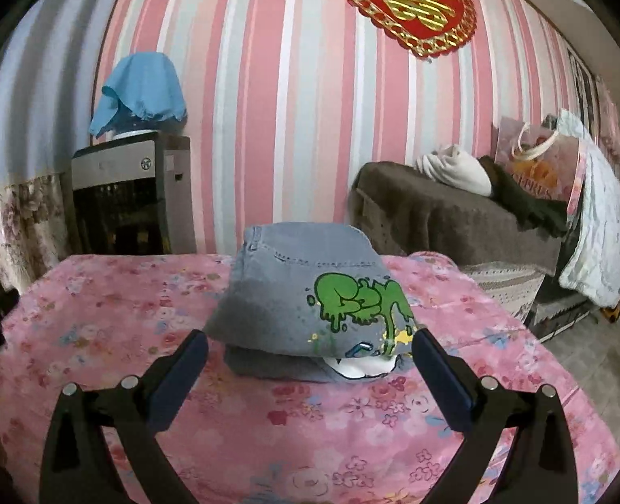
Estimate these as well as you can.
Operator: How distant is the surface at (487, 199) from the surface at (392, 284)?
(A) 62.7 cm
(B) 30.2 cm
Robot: A
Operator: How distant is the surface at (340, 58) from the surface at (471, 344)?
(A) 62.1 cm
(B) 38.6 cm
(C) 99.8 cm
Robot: C
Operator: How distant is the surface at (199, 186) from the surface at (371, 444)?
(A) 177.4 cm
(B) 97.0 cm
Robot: B
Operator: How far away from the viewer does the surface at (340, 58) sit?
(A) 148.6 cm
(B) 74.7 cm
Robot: B
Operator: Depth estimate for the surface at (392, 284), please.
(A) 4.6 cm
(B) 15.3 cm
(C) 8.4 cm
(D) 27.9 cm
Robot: D
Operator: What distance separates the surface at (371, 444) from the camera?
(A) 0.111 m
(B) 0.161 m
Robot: B
